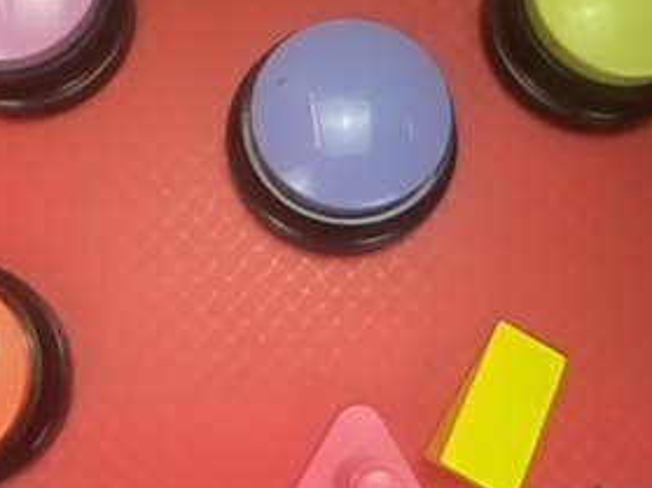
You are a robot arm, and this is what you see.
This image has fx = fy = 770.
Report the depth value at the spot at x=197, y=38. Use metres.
~0.314 m
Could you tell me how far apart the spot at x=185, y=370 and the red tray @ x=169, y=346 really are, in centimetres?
~1.1 cm
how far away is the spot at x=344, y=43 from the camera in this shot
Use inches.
~11.0 in
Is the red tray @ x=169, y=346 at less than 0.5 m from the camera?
yes
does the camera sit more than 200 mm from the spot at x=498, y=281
yes
